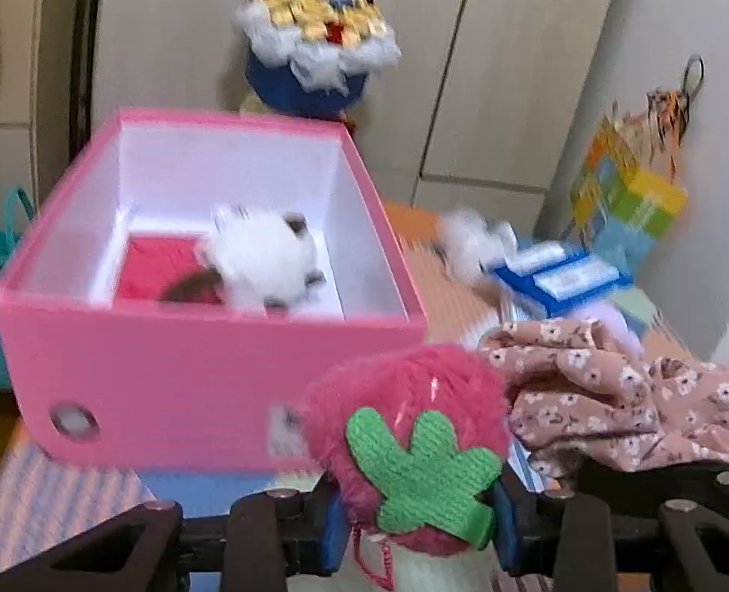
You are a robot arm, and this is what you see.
<question>Could you estimate how far the pink box located at (x=168, y=363) is from the camera?</question>
<answer>9.5 in</answer>
<question>Quick one: depth of the scrunchie located at (x=620, y=401)?</question>
<answer>5.7 in</answer>
<question>Which is farther out, the surface at (x=590, y=220) or the fuzzy pink strawberry plush located at (x=409, y=423)?</question>
<answer>the surface at (x=590, y=220)</answer>
<question>the camera and the white plush toy located at (x=266, y=265) less than 32 in apart?</question>
<answer>yes</answer>
